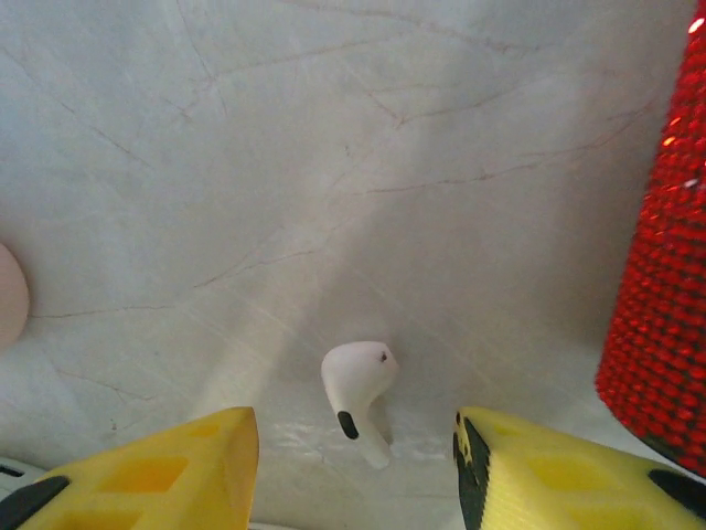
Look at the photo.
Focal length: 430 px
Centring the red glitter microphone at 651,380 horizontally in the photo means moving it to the left.
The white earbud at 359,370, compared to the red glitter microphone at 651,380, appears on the left side in the image.
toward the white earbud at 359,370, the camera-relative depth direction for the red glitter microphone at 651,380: farther
